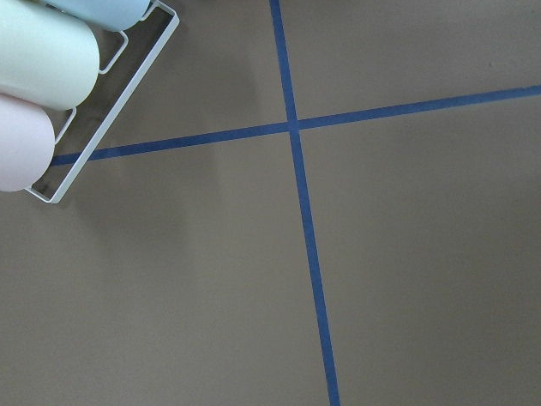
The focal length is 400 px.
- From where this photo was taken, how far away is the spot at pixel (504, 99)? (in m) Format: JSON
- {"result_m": 0.400}
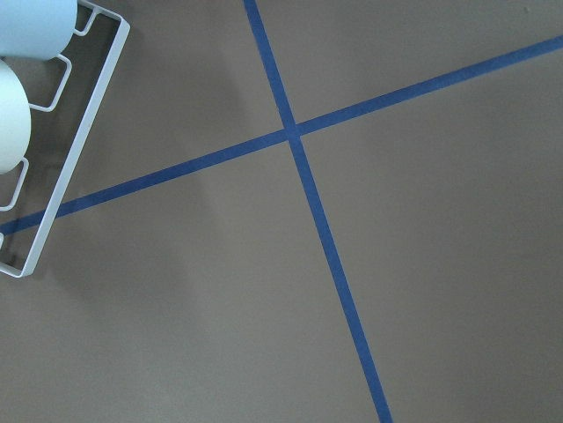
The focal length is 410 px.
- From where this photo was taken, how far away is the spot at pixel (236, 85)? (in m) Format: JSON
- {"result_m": 0.336}
